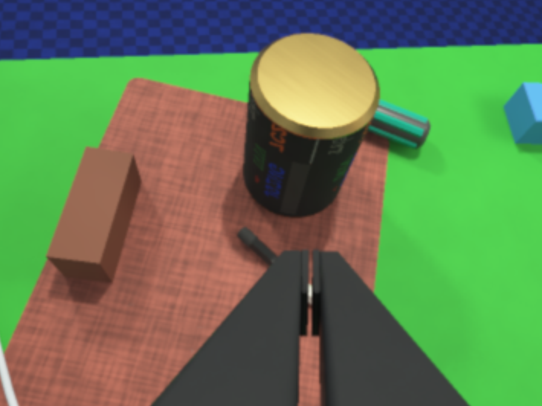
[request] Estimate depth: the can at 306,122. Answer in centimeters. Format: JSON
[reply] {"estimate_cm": 25.1}
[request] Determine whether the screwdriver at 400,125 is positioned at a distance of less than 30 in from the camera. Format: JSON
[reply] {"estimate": true}
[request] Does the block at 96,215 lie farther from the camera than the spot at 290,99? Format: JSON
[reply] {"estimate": true}
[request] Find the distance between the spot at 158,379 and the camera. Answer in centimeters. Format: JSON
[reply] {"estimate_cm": 29.5}
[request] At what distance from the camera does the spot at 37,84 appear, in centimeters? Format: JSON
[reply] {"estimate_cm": 38.0}
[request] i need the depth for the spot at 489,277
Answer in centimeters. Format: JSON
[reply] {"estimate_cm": 34.0}
